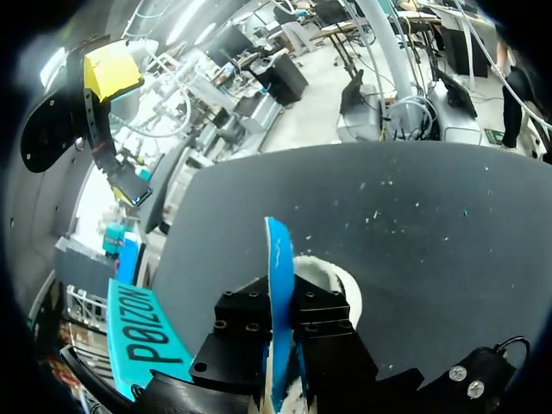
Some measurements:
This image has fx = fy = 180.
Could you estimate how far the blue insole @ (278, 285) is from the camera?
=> Roughly 9.1 centimetres from the viewpoint.
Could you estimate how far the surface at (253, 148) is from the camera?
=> Roughly 174.1 centimetres from the viewpoint.
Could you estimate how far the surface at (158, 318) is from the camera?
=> Roughly 29.8 centimetres from the viewpoint.
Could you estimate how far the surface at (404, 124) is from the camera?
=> Roughly 74.4 centimetres from the viewpoint.
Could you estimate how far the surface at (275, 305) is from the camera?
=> Roughly 8.8 centimetres from the viewpoint.
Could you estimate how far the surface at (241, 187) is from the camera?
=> Roughly 32.1 centimetres from the viewpoint.
